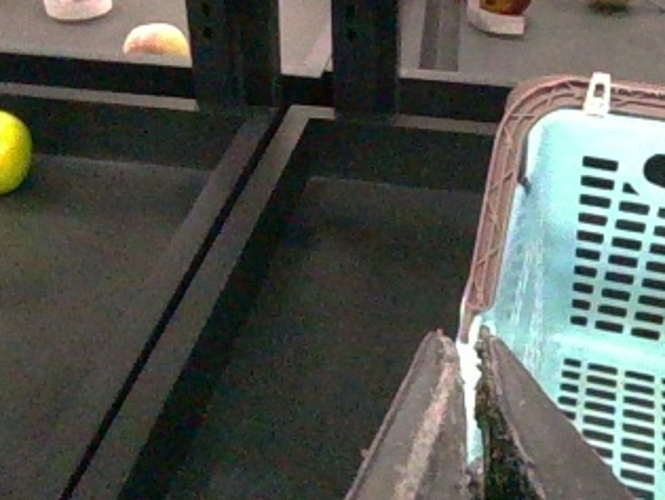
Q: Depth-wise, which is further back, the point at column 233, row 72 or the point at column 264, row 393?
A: point at column 233, row 72
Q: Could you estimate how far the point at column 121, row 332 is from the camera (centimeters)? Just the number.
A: 61.1
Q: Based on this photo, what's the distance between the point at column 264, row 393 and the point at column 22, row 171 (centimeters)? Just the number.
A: 39.4
